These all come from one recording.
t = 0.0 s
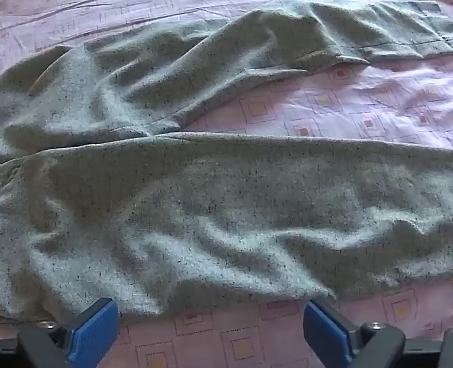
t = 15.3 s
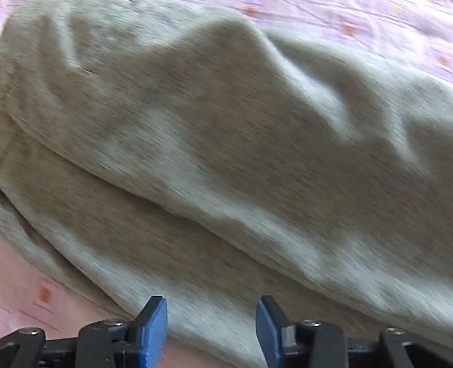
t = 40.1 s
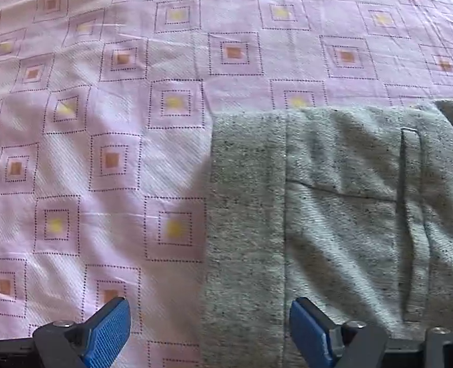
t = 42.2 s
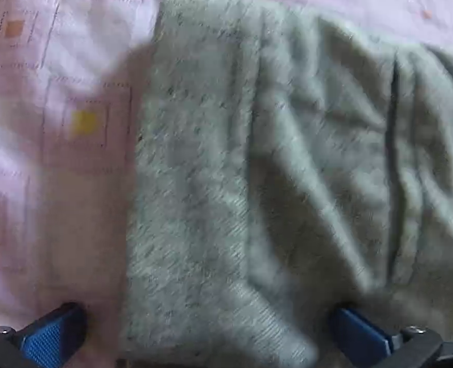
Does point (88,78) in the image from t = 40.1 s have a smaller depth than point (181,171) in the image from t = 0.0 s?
yes
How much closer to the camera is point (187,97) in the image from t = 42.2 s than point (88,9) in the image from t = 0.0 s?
0.435 meters
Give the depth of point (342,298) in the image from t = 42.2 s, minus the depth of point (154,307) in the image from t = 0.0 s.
-0.191 meters
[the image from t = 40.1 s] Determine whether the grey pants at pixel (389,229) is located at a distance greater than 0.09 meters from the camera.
yes
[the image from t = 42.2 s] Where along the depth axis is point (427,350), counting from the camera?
0.078 meters
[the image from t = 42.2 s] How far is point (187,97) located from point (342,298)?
0.093 meters
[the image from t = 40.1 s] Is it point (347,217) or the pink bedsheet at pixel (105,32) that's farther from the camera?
the pink bedsheet at pixel (105,32)
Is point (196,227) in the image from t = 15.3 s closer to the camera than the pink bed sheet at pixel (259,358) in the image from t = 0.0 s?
yes
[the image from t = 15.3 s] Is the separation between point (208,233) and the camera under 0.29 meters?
yes
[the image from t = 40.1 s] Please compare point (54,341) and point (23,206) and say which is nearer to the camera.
point (54,341)
